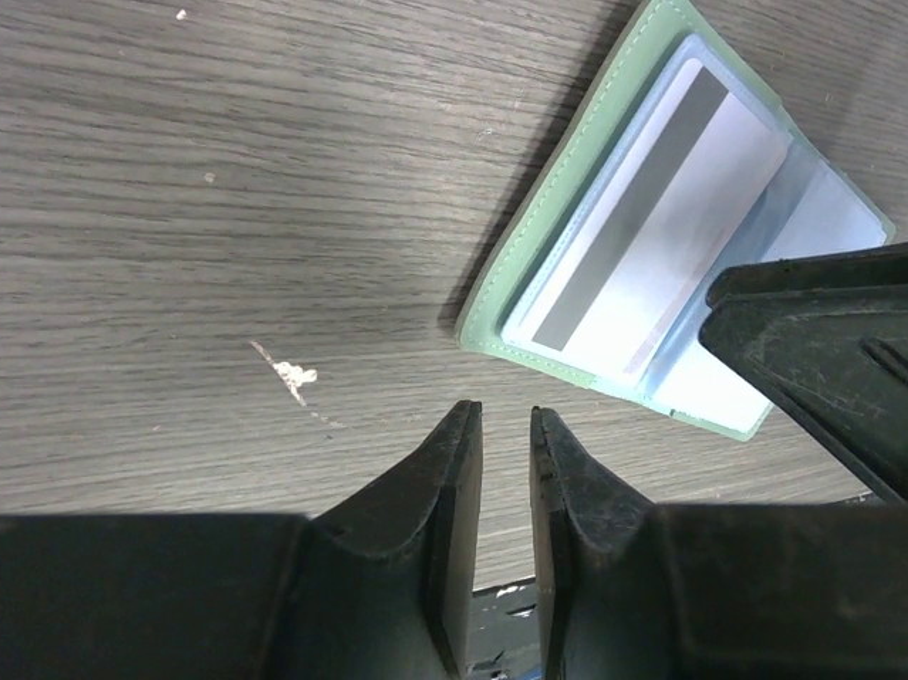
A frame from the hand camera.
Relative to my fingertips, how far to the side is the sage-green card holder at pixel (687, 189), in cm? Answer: Close to 5.2 cm to the right.
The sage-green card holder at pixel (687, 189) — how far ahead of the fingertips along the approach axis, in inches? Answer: Around 2.5 in to go.
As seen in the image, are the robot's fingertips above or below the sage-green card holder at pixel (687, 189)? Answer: In the image, the robot's fingertips are below the sage-green card holder at pixel (687, 189).
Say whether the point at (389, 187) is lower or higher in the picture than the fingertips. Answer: In the picture, the point at (389, 187) appears higher than the fingertips.
